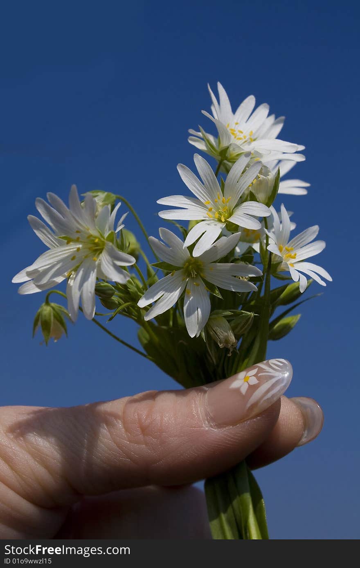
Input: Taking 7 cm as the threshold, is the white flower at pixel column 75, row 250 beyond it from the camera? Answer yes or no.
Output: yes
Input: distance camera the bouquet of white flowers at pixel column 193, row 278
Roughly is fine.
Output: 17 cm
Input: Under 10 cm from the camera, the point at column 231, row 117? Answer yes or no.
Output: no
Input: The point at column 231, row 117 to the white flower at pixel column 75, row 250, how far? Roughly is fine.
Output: 6 cm
